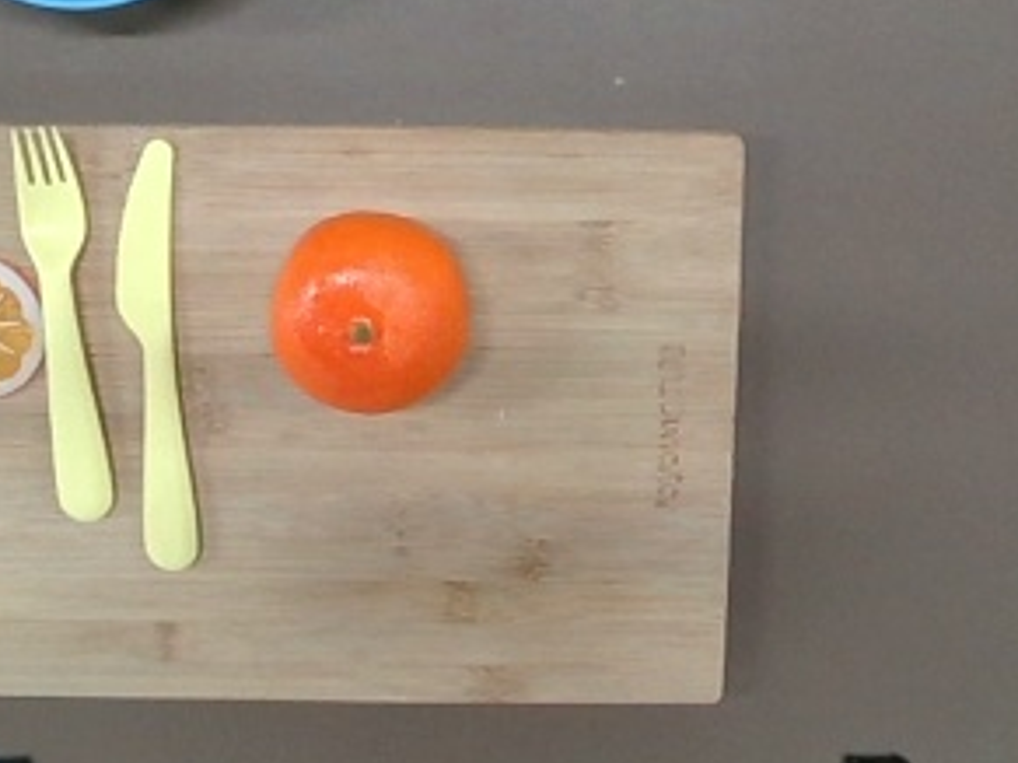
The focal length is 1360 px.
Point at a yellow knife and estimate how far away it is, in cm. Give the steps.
Pixel: (148, 222)
Opposite edges: (140, 156), (168, 568)
Size in pixels = √((168 − 140)² + (568 − 156)²) = 413 px
Real size ≈ 16.6 cm
Distance from the camera = focal length × real size / size in pixels = 1360 × 16.6 / 413 = 54.7 cm
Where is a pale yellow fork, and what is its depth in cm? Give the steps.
Pixel: (54, 222)
Opposite edges: (42, 126), (86, 519)
Size in pixels = √((86 − 42)² + (519 − 126)²) = 395 px
Real size ≈ 15.7 cm
Distance from the camera = focal length × real size / size in pixels = 1360 × 15.7 / 395 = 54.1 cm
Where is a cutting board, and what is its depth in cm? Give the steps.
Pixel: (498, 540)
Opposite edges: (330, 696), (338, 129)
Size in pixels = √((338 − 330)² + (696 − 129)²) = 567 px
Real size ≈ 23.4 cm
Distance from the camera = focal length × real size / size in pixels = 1360 × 23.4 / 567 = 56.1 cm
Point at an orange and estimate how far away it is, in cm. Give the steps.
Pixel: (372, 302)
Opposite edges: (370, 211), (370, 411)
Size in pixels = 411 − 211 = 200 px
Real size ≈ 7.3 cm
Distance from the camera = focal length × real size / size in pixels = 1360 × 7.3 / 200 = 49.6 cm
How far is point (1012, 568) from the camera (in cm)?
57.1
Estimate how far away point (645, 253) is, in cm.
53.4
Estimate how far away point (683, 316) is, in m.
0.538
